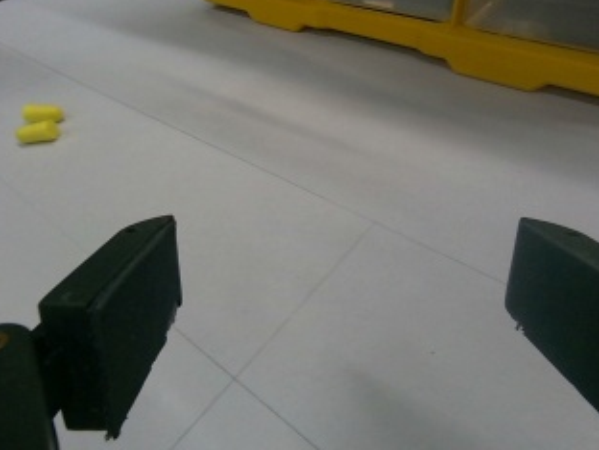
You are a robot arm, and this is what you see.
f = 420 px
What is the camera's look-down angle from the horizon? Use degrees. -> 48
